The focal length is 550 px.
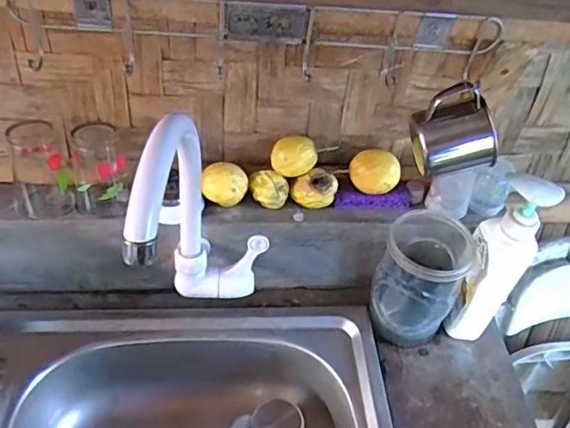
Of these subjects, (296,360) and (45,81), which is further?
(296,360)

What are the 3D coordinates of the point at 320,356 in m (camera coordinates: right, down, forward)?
(0.044, 0.175, 0.670)

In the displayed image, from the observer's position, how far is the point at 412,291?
0.617m

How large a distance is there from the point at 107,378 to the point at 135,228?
1.384 feet

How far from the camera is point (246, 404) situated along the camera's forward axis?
78.5 cm

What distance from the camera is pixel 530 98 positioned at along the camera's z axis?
673mm

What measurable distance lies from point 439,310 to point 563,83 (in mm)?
313

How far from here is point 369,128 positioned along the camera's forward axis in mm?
688

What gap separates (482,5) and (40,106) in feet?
1.617

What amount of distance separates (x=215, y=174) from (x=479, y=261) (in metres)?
0.326

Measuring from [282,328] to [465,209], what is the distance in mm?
275

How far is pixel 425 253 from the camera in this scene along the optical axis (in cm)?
68.8

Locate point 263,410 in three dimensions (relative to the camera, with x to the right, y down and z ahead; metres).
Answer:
(-0.027, 0.242, 0.673)

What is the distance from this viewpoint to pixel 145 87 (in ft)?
2.090

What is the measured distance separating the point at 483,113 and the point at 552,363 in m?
0.557

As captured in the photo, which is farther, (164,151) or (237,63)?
(237,63)

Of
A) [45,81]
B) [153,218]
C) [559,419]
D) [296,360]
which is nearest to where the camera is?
[153,218]

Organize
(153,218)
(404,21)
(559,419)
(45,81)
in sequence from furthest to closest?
(559,419), (45,81), (404,21), (153,218)

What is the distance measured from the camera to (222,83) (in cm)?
64.3

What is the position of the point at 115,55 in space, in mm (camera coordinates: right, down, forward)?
(-190, -176, 611)

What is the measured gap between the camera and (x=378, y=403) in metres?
0.624

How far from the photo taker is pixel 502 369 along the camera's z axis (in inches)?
26.41
